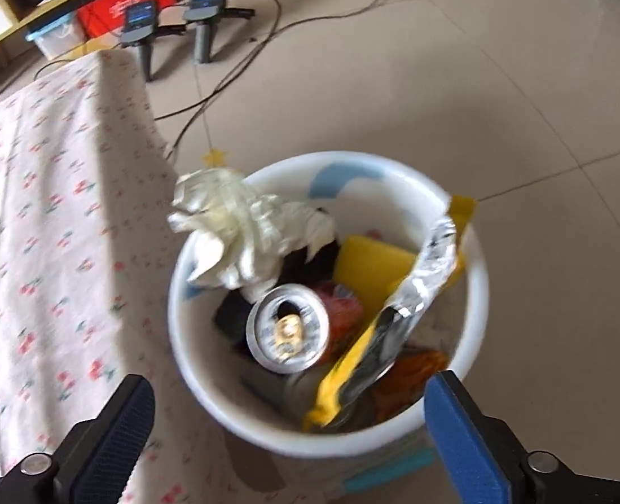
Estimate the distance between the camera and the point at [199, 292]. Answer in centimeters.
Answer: around 24.9 cm
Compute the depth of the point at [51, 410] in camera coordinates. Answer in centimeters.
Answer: around 19.9 cm
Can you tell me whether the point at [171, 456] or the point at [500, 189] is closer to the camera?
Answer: the point at [171, 456]
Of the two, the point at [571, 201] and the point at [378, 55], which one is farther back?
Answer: the point at [378, 55]
